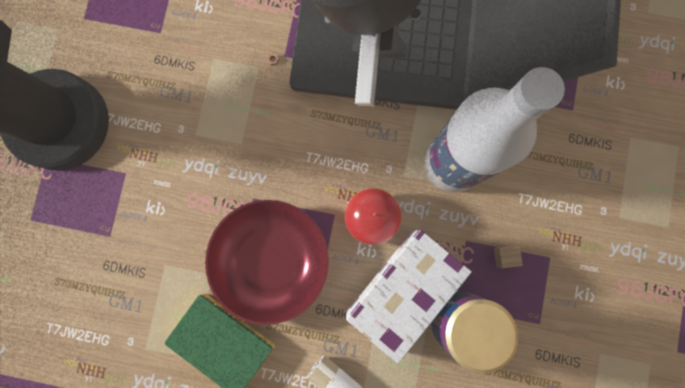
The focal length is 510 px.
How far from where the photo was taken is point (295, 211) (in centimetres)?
61.4

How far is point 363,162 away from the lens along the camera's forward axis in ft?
2.138

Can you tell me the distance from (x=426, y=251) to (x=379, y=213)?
0.225 feet

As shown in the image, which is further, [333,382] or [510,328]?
[333,382]

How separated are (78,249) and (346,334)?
14.05 inches

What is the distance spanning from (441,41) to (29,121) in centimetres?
49.5

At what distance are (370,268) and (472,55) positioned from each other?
29.9 cm

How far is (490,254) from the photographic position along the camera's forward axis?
2.088ft

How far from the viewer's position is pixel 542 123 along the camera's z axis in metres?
0.654

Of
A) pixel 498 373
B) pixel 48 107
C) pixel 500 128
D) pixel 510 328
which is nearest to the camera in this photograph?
pixel 500 128

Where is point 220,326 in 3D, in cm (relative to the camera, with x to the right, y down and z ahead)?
(-14.6, 15.8, 60.8)

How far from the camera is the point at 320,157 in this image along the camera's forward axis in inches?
25.72

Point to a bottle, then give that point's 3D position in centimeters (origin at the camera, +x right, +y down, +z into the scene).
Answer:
(491, 131), at (12.4, -5.2, 42.3)

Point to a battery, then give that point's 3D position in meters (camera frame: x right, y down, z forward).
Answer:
[330,375], at (-0.014, 0.212, 0.593)

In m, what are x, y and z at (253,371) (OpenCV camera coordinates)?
(-0.106, 0.210, 0.602)

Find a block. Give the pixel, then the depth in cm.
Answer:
(508, 256), 61.1 cm

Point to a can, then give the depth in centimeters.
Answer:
(476,332), 51.9 centimeters

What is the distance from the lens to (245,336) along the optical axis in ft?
1.989

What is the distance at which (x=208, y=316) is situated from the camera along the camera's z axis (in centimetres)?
60.9

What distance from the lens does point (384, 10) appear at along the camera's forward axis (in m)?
0.222

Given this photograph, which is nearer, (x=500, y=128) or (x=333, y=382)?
(x=500, y=128)
